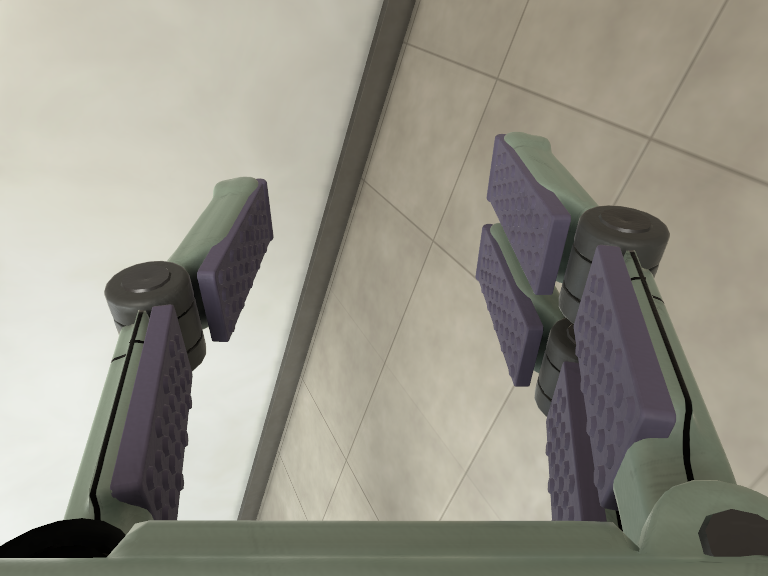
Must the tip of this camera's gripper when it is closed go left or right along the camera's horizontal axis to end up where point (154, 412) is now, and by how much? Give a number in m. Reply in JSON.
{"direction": "left", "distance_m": 0.030}

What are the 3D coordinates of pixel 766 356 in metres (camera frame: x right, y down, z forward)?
(0.590, 0.106, 0.783)

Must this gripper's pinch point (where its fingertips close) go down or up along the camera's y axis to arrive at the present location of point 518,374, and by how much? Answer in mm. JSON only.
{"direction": "down", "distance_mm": 32}

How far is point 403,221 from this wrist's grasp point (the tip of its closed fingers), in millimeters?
1455

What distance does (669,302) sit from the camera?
904 mm

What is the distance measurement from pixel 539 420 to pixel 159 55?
130.9 cm

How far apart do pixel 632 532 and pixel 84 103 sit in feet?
5.114

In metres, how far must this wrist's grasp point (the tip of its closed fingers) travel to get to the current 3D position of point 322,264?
1.792

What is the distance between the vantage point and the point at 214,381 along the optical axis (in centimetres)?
200.3

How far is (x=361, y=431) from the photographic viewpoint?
175.9 centimetres

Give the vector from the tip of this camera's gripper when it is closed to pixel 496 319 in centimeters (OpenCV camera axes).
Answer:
(3.1, 2.1, 0.3)

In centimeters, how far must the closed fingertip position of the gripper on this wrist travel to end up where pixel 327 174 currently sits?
166.8

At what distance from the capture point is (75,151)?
4.423 ft

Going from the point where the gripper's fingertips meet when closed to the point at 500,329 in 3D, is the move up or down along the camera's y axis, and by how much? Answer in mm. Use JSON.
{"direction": "down", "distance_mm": 23}

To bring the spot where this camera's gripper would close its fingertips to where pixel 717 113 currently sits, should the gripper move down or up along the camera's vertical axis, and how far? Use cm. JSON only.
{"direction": "up", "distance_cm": 27.7}

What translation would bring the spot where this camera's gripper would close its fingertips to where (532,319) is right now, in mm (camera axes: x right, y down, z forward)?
(34, 20, -20)

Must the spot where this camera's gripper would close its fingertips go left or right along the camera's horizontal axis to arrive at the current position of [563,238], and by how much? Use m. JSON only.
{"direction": "right", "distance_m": 0.035}

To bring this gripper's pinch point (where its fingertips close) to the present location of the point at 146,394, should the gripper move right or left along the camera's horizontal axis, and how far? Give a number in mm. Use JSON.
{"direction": "left", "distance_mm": 32}

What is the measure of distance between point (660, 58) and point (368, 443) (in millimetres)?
1355

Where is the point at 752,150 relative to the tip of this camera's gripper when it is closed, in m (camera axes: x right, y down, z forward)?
(0.583, -0.204, 0.672)
